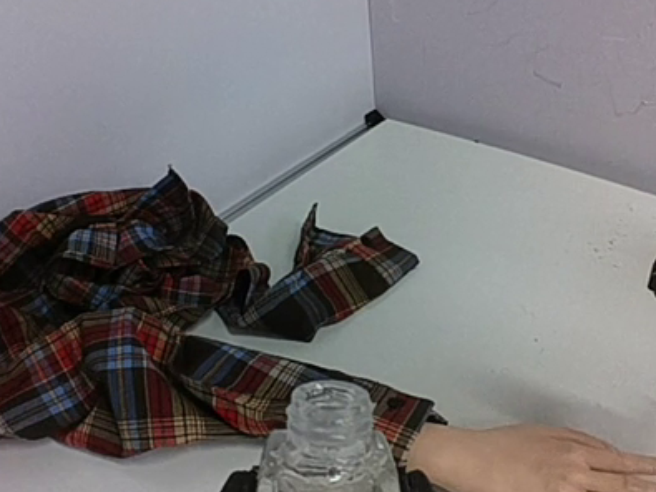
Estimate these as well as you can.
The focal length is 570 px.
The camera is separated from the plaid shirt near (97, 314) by 0.474 meters.
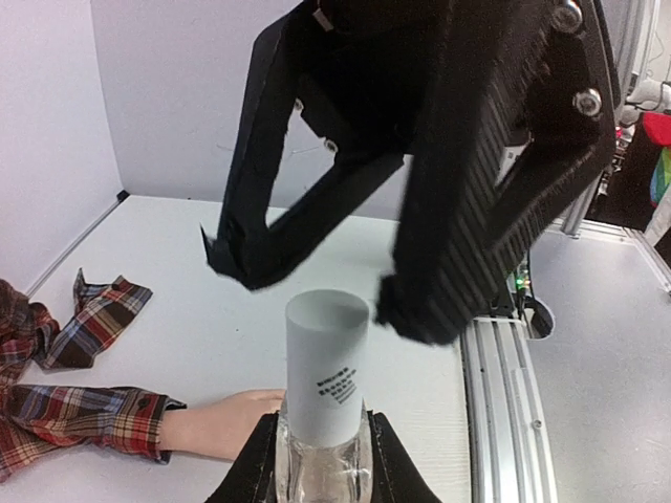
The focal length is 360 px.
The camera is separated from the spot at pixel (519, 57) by 0.039 meters.
